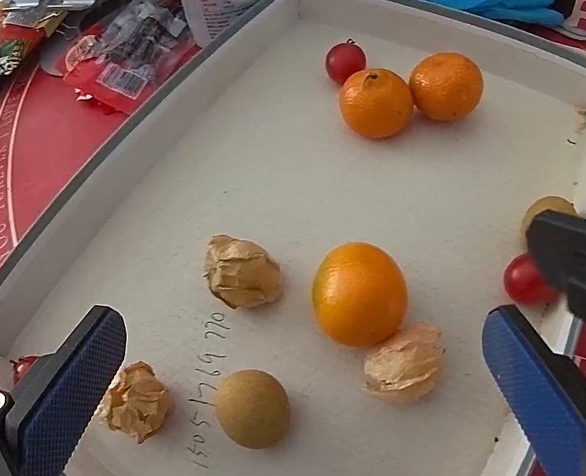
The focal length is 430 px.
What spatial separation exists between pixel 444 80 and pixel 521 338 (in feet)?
0.467

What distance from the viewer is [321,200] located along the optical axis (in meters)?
0.193

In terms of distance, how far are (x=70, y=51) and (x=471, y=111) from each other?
28.0 cm

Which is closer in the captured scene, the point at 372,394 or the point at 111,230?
the point at 372,394

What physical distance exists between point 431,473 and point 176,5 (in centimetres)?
32.3

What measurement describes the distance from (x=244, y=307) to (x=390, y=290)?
0.062 meters

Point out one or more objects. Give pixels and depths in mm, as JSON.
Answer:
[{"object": "longan", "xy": [251, 408], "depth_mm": 130}]

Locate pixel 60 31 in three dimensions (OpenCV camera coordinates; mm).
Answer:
(-210, -177, 307)

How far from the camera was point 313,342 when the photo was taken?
0.529ft

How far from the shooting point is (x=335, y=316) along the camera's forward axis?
0.453 feet

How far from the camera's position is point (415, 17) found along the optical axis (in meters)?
0.223

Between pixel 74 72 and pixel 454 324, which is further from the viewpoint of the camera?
pixel 74 72

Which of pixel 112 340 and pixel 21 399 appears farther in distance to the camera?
pixel 112 340

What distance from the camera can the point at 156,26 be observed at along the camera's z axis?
26.2 centimetres

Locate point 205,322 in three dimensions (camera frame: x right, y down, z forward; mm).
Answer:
(-36, 35, 170)

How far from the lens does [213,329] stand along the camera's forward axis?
0.552 feet

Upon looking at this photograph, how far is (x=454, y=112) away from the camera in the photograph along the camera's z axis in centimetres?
19.0

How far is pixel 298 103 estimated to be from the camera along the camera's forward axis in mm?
226
